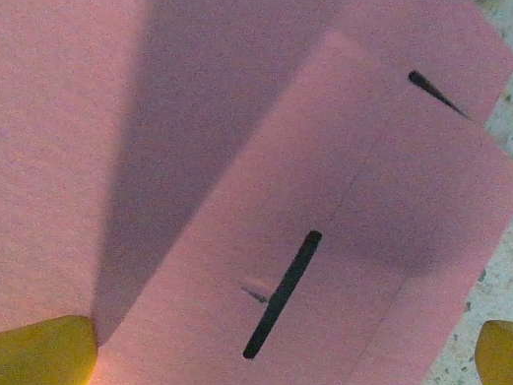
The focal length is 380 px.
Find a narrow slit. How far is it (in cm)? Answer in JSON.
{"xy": [280, 297], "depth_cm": 10.7}
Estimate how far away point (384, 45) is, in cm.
10.2
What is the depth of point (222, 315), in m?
0.11
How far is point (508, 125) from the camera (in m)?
0.12
